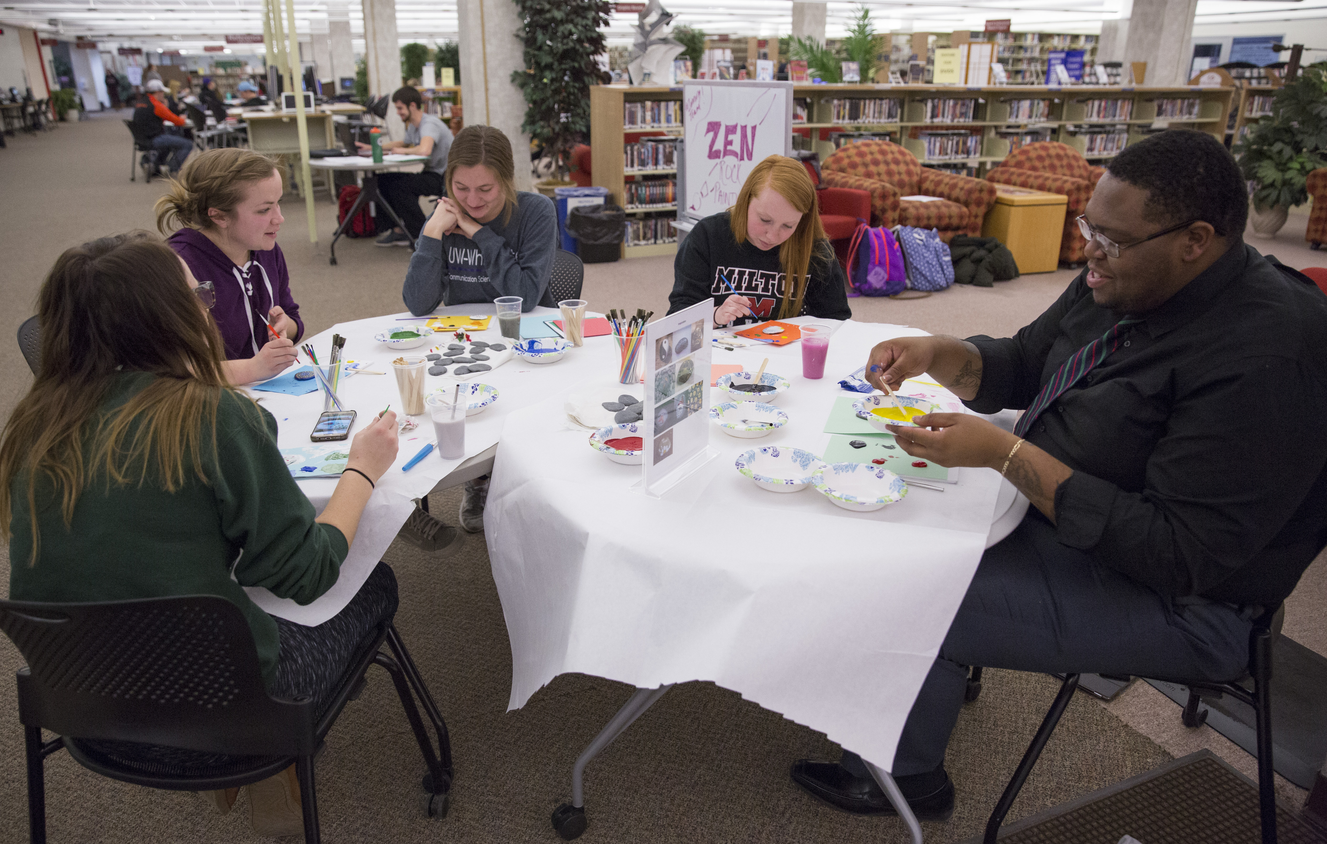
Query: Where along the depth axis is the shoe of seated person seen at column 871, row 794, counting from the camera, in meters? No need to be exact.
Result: 1.7 m
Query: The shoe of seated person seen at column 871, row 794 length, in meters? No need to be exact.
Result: 0.3 m
